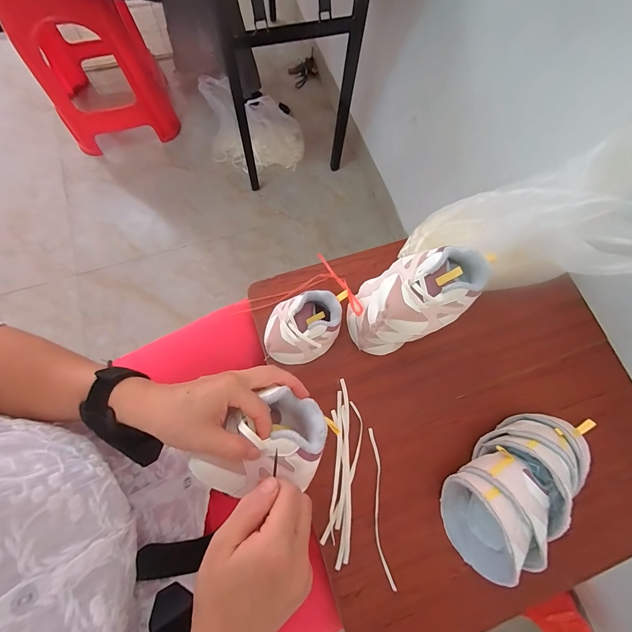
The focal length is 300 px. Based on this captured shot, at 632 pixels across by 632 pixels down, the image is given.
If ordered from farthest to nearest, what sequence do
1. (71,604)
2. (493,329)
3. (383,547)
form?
(493,329) → (383,547) → (71,604)

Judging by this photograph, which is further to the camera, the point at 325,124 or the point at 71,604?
the point at 325,124

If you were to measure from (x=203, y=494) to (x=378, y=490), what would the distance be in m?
0.246

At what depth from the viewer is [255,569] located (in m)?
0.209

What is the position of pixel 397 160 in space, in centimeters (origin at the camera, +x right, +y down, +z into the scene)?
(35.9, -68.4, 132.7)

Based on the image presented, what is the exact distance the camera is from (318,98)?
52.80 inches

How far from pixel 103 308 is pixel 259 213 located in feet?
2.161

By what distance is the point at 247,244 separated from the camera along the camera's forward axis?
114.5 centimetres

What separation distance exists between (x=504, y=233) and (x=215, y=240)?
3.220ft

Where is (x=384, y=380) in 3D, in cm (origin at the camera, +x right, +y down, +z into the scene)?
(11.2, 10.6, 49.2)

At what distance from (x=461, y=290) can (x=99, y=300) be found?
1174mm

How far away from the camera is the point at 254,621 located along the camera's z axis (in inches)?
7.88

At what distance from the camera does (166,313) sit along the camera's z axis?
1048mm

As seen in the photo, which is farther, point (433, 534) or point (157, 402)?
point (433, 534)

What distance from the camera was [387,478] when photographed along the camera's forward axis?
17.80 inches

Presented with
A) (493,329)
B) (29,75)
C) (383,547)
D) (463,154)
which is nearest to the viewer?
(383,547)

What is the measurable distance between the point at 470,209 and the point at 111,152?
141.7cm

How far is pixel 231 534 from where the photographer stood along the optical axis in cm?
22.4

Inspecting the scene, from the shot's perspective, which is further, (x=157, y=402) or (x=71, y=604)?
(x=157, y=402)

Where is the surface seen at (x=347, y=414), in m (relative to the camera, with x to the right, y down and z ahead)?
(0.049, 0.153, 0.469)

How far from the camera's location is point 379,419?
47.3 centimetres

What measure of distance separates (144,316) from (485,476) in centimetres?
107.1

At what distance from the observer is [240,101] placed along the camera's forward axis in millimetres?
1055
